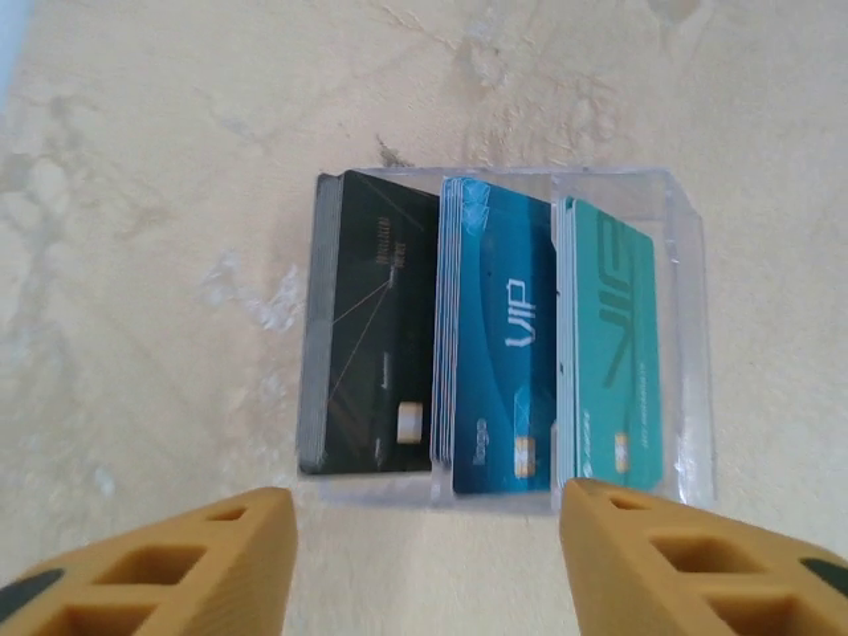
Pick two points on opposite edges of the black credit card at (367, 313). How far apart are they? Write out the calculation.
True size ≈ 8.9 cm
Edges: (362, 472), (373, 176)
Size in pixels = sqrt((373 - 362)^2 + (472 - 176)^2) = 296 px
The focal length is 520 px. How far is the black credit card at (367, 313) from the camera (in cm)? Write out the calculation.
Distance from the camera = focal length * true size / size in pixels = 520 * 8.9 / 296 = 15.6 cm
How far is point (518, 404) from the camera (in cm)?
15.5
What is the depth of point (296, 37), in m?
0.264
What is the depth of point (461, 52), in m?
0.234
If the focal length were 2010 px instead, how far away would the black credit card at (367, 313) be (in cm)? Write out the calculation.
Distance from the camera = focal length * true size / size in pixels = 2010 * 8.9 / 296 = 60.4 cm
